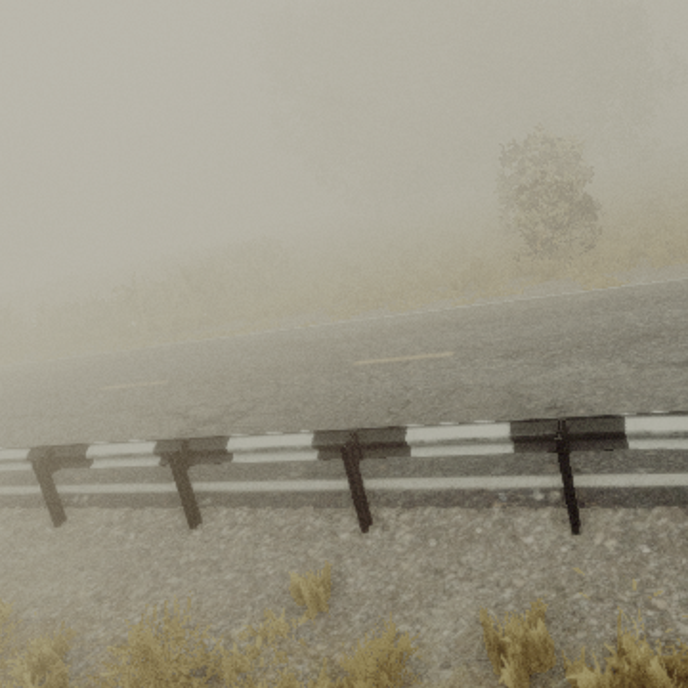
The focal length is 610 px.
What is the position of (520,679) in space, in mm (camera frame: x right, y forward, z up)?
(1072, 3714, -1976)

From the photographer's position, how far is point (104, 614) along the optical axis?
5.86 metres

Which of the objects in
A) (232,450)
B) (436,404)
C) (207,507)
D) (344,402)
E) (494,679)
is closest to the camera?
(494,679)

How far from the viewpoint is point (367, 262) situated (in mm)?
23095

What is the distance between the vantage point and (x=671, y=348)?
24.4 ft

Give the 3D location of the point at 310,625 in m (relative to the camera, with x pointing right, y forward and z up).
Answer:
(-0.22, 4.91, -2.12)

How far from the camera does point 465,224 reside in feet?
92.4

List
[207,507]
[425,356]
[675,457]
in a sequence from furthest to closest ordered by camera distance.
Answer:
[425,356] > [207,507] > [675,457]

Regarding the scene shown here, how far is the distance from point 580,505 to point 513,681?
6.58 feet

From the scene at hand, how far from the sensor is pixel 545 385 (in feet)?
24.4

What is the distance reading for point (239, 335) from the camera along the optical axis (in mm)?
15863

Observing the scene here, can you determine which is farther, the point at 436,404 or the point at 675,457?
the point at 436,404

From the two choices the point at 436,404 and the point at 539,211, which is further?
the point at 539,211

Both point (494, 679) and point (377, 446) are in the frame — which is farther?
point (377, 446)

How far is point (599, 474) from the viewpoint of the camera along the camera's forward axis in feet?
17.8

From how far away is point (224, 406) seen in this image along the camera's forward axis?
997cm

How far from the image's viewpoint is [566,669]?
3.73 metres

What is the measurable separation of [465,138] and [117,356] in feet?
103

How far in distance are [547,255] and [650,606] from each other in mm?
13450

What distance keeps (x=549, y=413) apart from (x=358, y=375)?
3634 millimetres
